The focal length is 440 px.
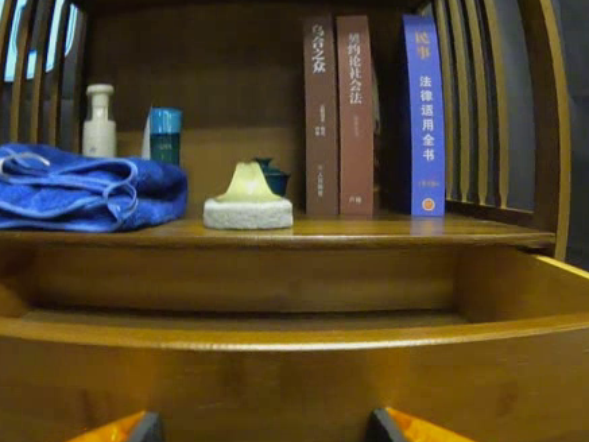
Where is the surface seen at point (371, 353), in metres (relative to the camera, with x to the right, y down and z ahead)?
(0.025, 0.049, 0.135)

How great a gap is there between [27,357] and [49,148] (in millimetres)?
366

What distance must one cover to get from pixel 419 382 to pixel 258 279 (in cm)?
31.2

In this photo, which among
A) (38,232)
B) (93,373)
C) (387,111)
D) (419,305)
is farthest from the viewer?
(387,111)

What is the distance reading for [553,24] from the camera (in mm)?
301

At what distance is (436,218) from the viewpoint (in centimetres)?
44.0

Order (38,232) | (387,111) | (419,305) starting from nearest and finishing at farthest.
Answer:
(38,232) → (419,305) → (387,111)

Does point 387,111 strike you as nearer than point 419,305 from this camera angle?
No

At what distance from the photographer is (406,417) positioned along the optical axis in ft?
0.420

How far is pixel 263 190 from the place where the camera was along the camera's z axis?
1.177 feet

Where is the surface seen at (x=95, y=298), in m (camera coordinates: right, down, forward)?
(-0.216, 0.095, 0.438)

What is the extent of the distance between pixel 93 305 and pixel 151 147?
0.747ft

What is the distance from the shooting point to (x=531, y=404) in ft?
0.466

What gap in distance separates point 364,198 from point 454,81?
21.7 cm

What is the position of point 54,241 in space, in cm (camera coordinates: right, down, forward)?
(-18.0, 1.6, 29.7)

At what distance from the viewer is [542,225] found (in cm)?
33.4

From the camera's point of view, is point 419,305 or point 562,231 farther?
point 419,305

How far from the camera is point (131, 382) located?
5.13 inches

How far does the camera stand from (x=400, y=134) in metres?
0.525

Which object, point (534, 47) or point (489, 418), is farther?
point (534, 47)

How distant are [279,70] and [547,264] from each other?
0.498 m

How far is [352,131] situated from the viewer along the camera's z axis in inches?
19.24

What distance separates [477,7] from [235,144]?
404 millimetres
